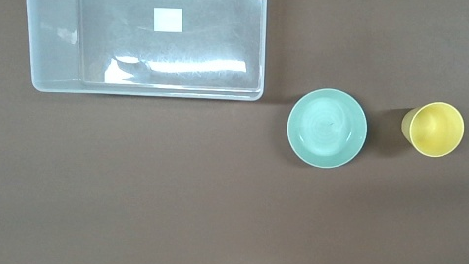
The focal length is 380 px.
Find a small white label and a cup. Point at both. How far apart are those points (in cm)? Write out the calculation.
Small white label: at (168, 19), depth ≈ 59.8 cm
Cup: at (432, 127), depth ≈ 60.9 cm
Gap across the image ≈ 45.4 cm
Depth gap = 60.9 − 59.8 = 1.1 cm
Straight-line distance = √(gap across the image² + depth gap²) = √(45.4² + 1.1²) = 45.4 cm
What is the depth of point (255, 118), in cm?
61.9
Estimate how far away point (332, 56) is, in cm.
60.1
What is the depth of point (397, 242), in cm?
64.6
